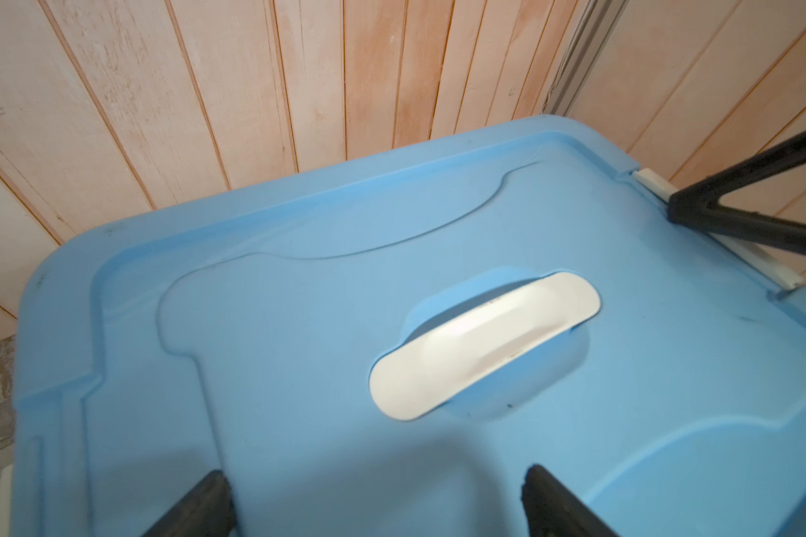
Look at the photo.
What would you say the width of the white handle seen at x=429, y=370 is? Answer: 2.5 centimeters
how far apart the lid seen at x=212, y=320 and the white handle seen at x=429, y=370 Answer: 8.6 centimeters
